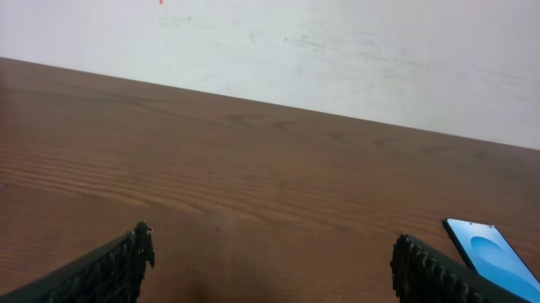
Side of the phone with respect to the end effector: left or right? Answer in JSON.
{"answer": "right"}
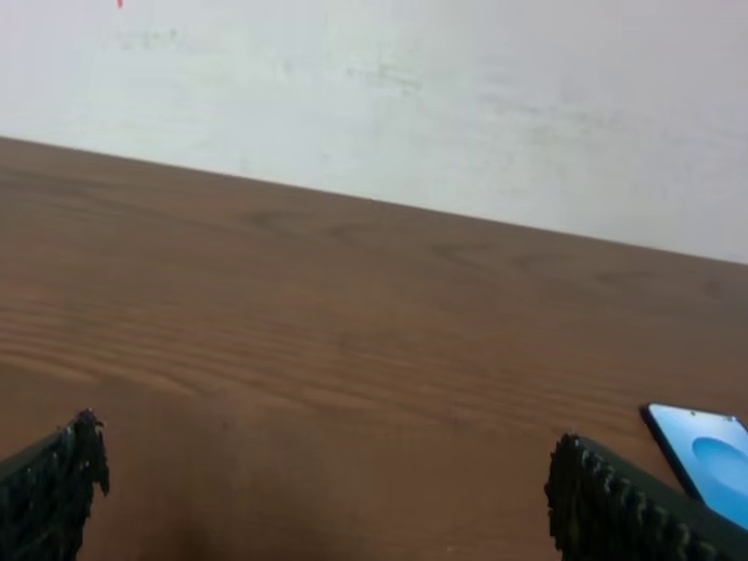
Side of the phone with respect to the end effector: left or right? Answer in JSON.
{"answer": "right"}
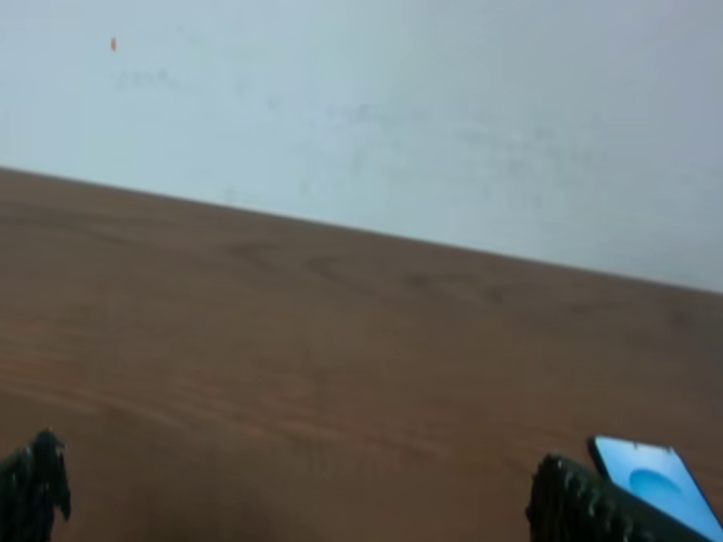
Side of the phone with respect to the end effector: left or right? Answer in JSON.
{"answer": "right"}
